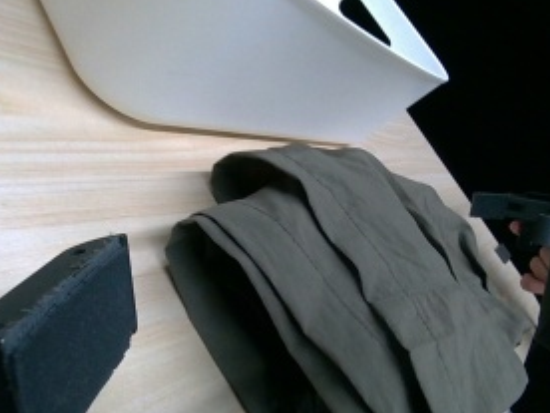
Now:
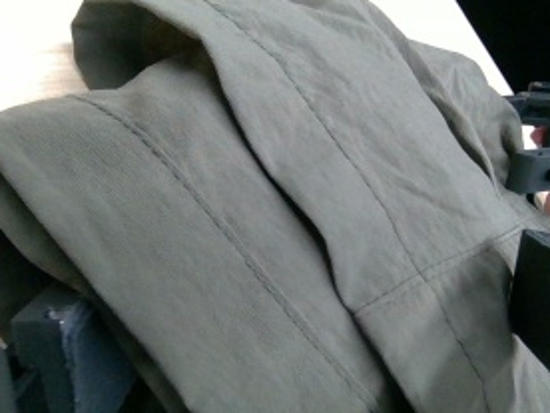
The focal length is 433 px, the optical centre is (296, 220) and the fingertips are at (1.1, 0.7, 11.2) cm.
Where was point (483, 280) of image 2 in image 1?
[438, 300]
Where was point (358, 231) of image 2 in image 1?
[373, 269]
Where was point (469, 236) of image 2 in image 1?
[428, 278]
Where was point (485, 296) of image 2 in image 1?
[436, 309]
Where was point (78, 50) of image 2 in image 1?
[208, 177]
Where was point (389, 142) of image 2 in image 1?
[385, 231]
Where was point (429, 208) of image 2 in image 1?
[407, 263]
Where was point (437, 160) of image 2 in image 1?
[408, 242]
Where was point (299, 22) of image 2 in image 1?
[336, 169]
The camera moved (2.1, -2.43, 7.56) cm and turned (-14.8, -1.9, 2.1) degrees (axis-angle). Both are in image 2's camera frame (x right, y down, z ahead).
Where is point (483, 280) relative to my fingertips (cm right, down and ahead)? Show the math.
Match in image 1: (438, 300)
Lens distortion: small
With the camera's turn undone = (438, 300) rotated by (14.8, 1.9, -2.1) degrees = (453, 182)
Shift in y = 182 - 280 = -98 px
Pixels from centre = 182 - 220 = -38 px
Depth = (focal length * move down - pixels from centre * move ahead) / shift = (433 * (-2.43) - (-38) * 7.56) / (-98) = (-1052.19 - (-287.28)) / (-98) = -764.91 / (-98) = 7.8 cm
Right of the camera = (x - centre x) * depth / focal length = (483 - 296) * 7.8 / 433 = 3.4 cm
Down from the camera = (y - centre y) * depth / focal length = (280 - 220) * 7.8 / 433 = 1.1 cm
From the fingertips = (right, down, depth) - fingertips = (3.4, 1.1, 7.8) - (1.1, 0.7, 11.2) = (2.3, 0.4, -3.4) cm
Would closing now pinch that exact spot? maybe
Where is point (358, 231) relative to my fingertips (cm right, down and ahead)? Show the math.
Match in image 1: (373, 269)
Lens distortion: small
With the camera's turn undone = (373, 269) rotated by (14.8, 1.9, -2.1) degrees = (388, 153)
Shift in y = 153 - 231 = -78 px
Pixels from centre = 153 - 220 = -67 px
Depth = (focal length * move down - pixels from centre * move ahead) / shift = (433 * (-2.43) - (-67) * 7.56) / (-78) = (-1052.19 - (-506.52)) / (-78) = -545.67 / (-78) = 7.0 cm
Right of the camera = (x - centre x) * depth / focal length = (358 - 296) * 7.0 / 433 = 1.0 cm
Down from the camera = (y - centre y) * depth / focal length = (231 - 220) * 7.0 / 433 = 0.2 cm
From the fingertips = (right, down, depth) - fingertips = (1.0, 0.2, 7.0) - (1.1, 0.7, 11.2) = (-0.1, -0.5, -4.2) cm
Would closing now pinch that exact spot? no
